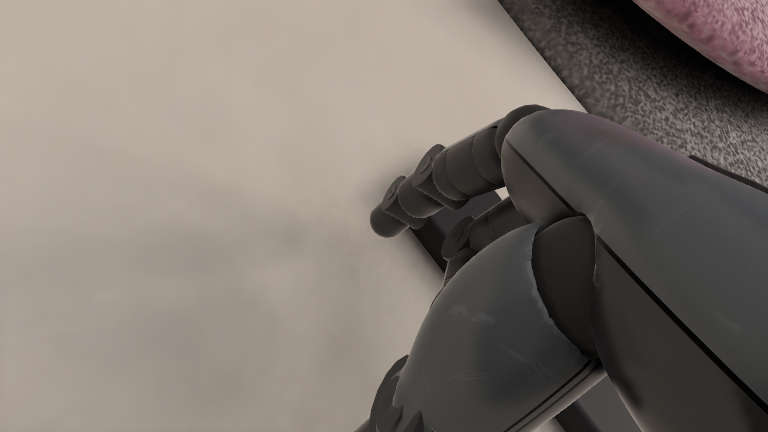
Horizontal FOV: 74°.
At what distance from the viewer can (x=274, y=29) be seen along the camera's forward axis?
27.3cm

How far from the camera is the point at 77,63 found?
0.199 meters

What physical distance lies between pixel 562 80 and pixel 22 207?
0.417 meters

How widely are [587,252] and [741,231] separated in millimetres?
21

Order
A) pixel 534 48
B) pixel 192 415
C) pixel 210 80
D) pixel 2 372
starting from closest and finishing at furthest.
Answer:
pixel 2 372
pixel 192 415
pixel 210 80
pixel 534 48

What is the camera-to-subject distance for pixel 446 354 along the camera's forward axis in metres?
0.093

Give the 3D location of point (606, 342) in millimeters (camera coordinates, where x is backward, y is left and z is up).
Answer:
(-72, -31, -18)

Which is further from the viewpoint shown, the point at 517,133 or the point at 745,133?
the point at 745,133

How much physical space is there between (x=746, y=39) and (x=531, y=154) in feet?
1.442

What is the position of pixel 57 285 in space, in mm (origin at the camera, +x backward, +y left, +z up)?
(-159, 102, -22)

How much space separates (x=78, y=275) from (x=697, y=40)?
0.469 meters

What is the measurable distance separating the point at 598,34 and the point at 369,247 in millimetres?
358

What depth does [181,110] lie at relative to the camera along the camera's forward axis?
21.6 cm

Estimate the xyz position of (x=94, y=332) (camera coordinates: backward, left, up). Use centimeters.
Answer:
(-15.9, 9.0, -3.6)

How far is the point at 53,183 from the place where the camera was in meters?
0.173

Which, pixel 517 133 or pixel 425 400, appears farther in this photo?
pixel 517 133

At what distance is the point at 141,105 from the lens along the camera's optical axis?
0.206m

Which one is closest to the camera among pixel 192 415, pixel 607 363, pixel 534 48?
pixel 607 363

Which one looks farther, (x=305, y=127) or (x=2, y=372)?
(x=305, y=127)

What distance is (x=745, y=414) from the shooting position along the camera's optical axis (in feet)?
0.176

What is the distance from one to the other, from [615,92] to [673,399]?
44.9cm

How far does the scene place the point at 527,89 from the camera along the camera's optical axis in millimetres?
410

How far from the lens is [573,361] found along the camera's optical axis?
0.083 metres
